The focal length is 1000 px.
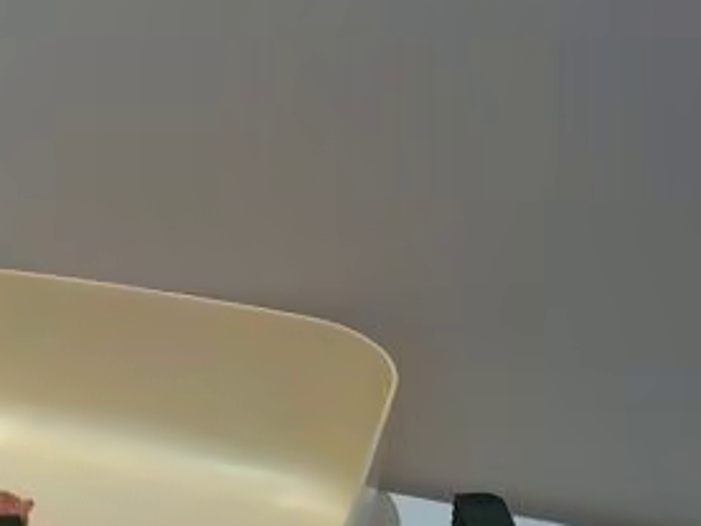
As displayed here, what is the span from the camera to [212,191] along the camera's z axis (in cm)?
42.7

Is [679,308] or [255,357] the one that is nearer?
[679,308]

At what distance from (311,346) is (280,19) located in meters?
0.136

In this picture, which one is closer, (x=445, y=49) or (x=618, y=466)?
(x=445, y=49)

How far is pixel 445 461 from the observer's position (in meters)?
0.451

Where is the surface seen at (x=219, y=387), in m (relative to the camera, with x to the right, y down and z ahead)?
(-0.059, 0.056, 0.446)

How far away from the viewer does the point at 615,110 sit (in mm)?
384

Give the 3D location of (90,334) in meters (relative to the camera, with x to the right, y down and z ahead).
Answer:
(-0.121, 0.033, 0.452)

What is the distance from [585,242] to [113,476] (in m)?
0.226

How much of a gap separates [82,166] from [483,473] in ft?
0.732

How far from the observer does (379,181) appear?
41.1 cm

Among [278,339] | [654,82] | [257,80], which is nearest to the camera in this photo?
[654,82]

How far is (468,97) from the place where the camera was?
39.2cm

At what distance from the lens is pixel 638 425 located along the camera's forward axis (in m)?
0.427

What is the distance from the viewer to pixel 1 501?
1.225ft

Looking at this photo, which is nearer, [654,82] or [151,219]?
[654,82]

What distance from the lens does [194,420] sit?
45.2 cm

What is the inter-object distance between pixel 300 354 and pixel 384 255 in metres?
0.056

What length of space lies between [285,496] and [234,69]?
7.22 inches

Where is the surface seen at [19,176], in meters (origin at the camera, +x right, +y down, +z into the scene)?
(-0.150, -0.039, 0.441)

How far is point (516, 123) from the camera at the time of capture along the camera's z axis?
0.392 metres

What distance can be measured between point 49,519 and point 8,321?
0.332 feet

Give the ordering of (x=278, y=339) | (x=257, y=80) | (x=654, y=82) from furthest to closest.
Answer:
(x=278, y=339)
(x=257, y=80)
(x=654, y=82)
